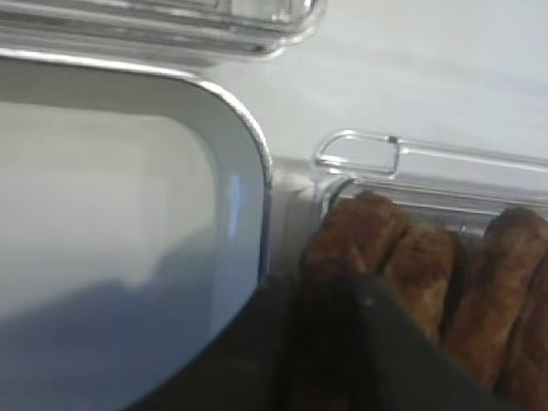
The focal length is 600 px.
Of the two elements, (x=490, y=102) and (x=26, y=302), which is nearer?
(x=26, y=302)

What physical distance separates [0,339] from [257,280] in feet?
0.233

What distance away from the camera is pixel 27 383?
0.569 ft

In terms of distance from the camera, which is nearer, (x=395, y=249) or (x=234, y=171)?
(x=395, y=249)

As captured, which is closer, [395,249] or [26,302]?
[395,249]

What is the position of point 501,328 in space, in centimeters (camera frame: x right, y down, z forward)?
(5.5, 3.0, 14.3)

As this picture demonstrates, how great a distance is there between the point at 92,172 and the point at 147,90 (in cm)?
2.8

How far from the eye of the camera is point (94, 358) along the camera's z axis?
6.97 inches

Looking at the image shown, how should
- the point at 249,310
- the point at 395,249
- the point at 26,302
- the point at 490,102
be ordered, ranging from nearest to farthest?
1. the point at 249,310
2. the point at 395,249
3. the point at 26,302
4. the point at 490,102

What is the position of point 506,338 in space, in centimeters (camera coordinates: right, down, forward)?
(5.7, 3.3, 14.4)

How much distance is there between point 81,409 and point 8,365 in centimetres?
2.3

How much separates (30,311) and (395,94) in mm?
126

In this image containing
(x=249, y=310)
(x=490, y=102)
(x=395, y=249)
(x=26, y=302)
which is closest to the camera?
(x=249, y=310)

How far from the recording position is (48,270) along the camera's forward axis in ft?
0.567

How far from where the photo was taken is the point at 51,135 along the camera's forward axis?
0.171 metres

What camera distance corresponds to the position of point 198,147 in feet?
0.590

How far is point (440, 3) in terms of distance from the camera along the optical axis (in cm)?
19.7

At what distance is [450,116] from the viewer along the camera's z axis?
0.200m

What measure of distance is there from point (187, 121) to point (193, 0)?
35 millimetres

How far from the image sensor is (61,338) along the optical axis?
6.87 inches

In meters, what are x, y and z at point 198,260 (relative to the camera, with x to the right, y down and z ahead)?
(-0.022, 0.016, 0.182)

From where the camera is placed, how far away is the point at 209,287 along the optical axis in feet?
0.600

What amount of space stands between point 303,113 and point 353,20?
3.4 centimetres
